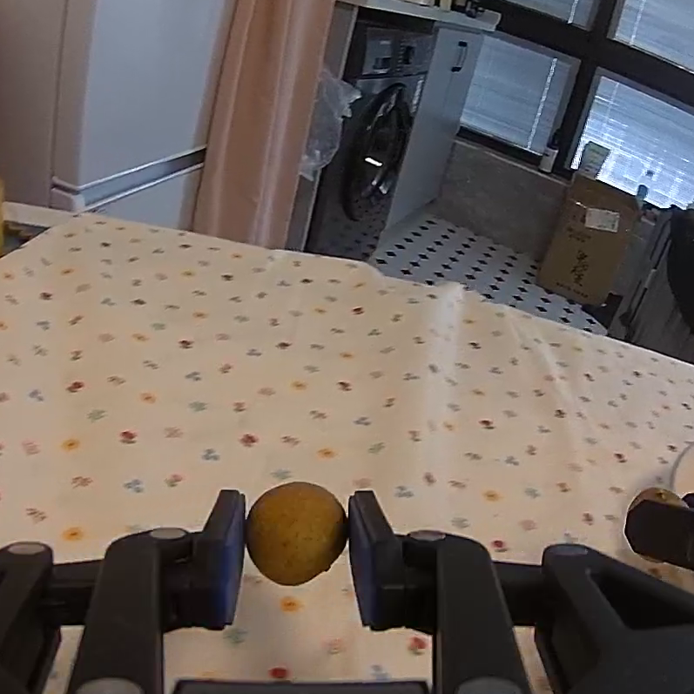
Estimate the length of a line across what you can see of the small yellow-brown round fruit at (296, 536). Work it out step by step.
True size ≈ 2.3 cm
Opposite edges: (296, 481), (296, 585)
Apparent size = 585 - 481 = 104 px
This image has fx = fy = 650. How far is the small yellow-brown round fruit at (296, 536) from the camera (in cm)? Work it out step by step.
Depth = focal length * true size / apparent size = 650 * 2.3 / 104 = 14.4 cm
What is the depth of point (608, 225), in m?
2.197
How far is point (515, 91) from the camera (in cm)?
251.4
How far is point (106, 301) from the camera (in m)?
0.356
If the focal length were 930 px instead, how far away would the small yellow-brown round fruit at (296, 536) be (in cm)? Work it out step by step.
Depth = focal length * true size / apparent size = 930 * 2.3 / 104 = 20.6 cm
